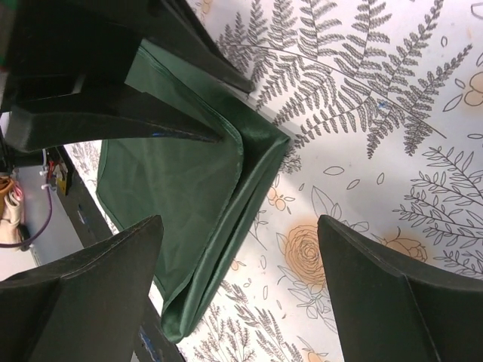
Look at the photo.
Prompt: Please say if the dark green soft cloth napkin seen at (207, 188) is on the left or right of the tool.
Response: Pretty sure it's left.

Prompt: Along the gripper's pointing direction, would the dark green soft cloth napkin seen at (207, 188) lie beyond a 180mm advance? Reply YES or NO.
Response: NO.

